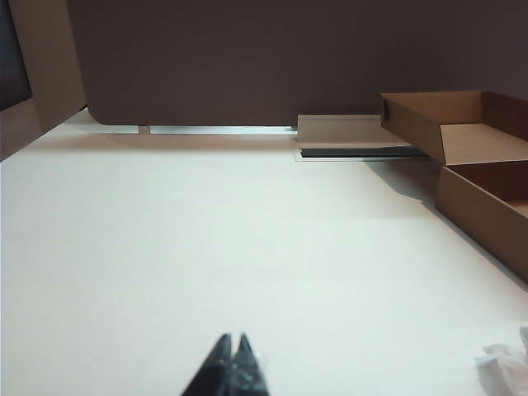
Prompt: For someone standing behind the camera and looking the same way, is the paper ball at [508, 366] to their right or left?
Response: Right

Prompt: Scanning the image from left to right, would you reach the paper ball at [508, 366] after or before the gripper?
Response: After

